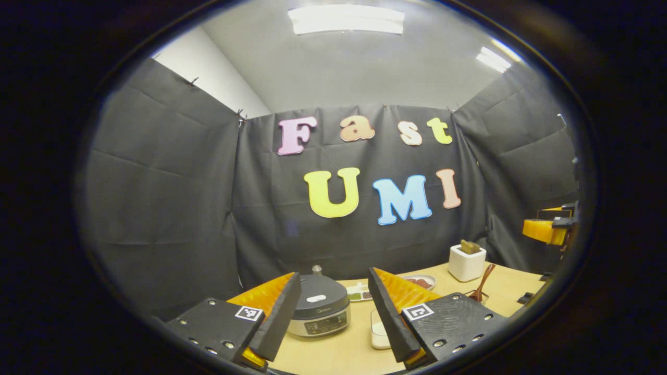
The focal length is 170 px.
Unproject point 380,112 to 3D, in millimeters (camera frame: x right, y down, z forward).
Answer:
(392, -728, 1211)

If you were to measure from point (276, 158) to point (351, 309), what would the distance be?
3.636 feet

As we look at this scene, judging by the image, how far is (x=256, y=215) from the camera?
0.992m

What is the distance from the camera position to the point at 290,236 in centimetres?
97.1

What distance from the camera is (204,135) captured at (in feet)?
2.621

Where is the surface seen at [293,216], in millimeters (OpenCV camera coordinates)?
(-245, 192, 1001)

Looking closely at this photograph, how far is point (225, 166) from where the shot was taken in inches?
39.53

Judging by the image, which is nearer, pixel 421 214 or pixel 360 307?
pixel 360 307

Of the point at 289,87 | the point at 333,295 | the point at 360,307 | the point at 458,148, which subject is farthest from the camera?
the point at 289,87

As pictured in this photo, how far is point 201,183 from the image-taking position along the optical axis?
771 millimetres

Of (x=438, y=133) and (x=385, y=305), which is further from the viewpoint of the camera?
(x=438, y=133)

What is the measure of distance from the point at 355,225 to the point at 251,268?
0.780 meters

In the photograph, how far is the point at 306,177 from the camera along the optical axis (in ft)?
3.470

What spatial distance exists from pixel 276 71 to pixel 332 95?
3.608 feet

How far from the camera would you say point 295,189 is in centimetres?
104.5

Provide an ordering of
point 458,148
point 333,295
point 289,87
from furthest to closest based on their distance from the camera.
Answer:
point 289,87, point 458,148, point 333,295

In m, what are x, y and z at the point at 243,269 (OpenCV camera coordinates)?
(-0.615, 0.623, 0.902)

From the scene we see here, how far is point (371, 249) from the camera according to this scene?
94.5 cm

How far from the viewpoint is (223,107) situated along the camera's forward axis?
0.975m

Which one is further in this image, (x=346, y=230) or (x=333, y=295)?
(x=346, y=230)

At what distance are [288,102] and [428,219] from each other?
3079 mm

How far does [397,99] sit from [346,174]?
8.073 ft

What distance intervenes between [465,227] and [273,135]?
166.1cm
